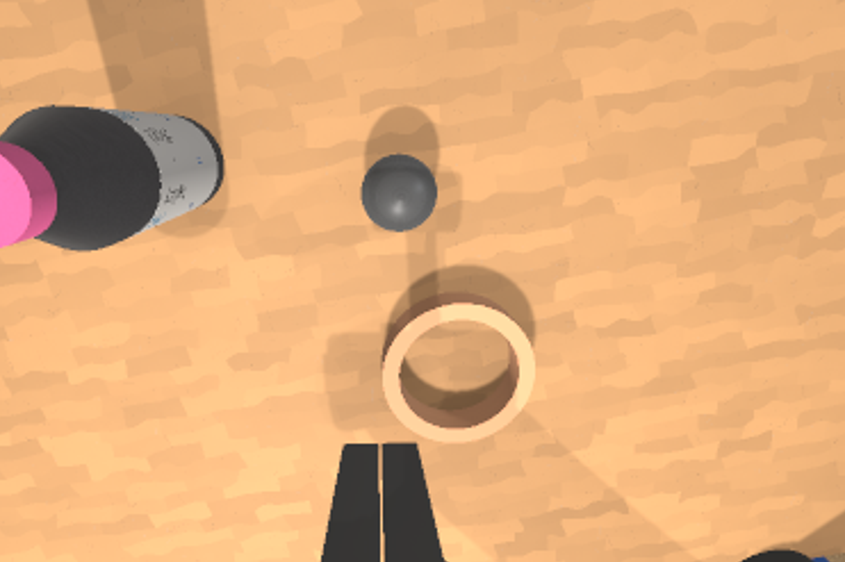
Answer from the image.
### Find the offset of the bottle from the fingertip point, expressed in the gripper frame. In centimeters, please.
left by 9.8 cm, then up by 7.6 cm, then forward by 4.8 cm

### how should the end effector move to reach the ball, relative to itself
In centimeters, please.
right by 1.2 cm, then up by 6.4 cm, then forward by 14.8 cm

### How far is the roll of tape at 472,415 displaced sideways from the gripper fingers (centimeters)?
right by 6.3 cm

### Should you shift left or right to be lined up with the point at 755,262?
right

